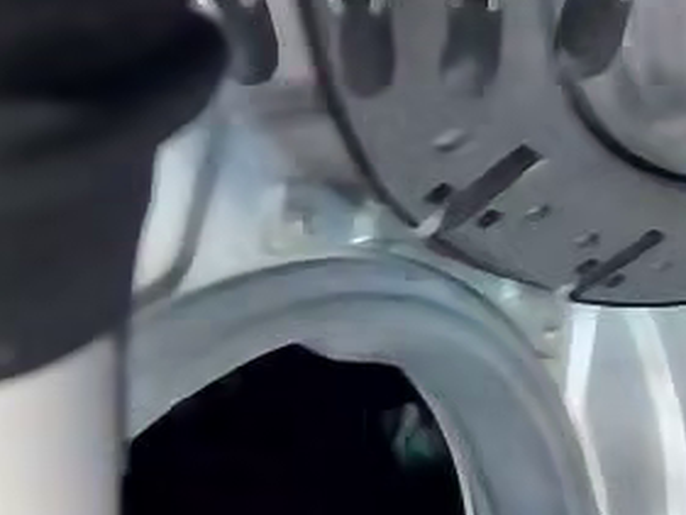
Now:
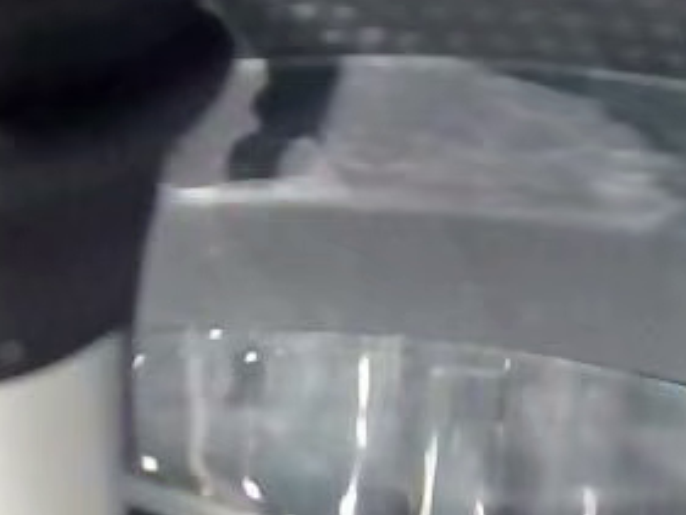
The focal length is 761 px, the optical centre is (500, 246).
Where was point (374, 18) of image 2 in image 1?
moved
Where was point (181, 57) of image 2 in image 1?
on the gripper
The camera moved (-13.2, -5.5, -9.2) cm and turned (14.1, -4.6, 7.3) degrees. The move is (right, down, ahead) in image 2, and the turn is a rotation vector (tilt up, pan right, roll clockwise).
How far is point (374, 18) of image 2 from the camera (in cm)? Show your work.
In image 1: it moved, so can't triangulate
Depth by eye: about 10.1 cm
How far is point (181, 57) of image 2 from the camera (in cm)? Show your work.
In image 1: it moves with the camera, so can't triangulate
Depth by eye: about 10.4 cm
